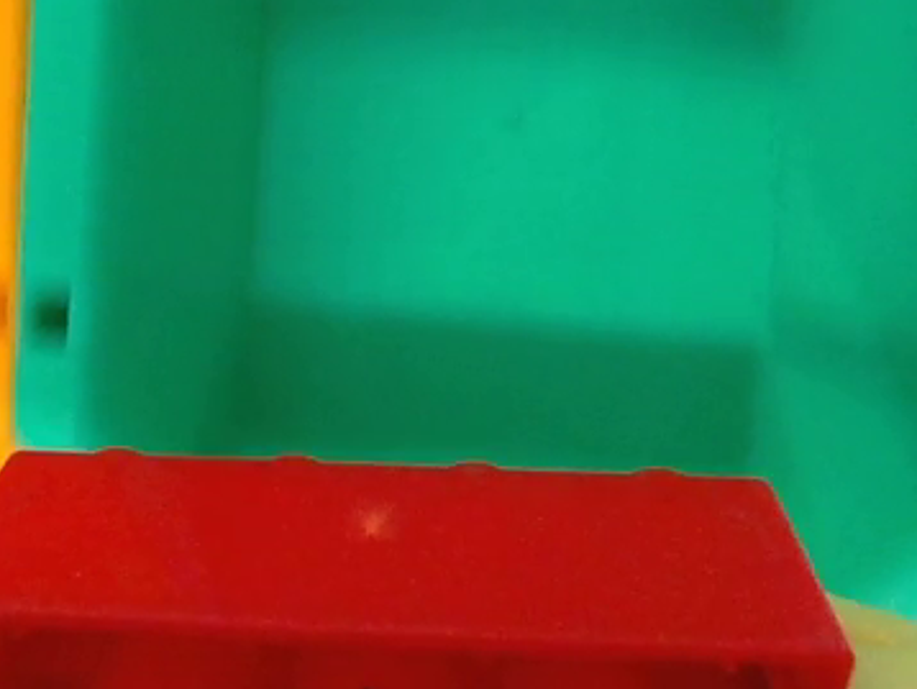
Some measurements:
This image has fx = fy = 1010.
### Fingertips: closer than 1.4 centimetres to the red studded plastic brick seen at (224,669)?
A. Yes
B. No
B.

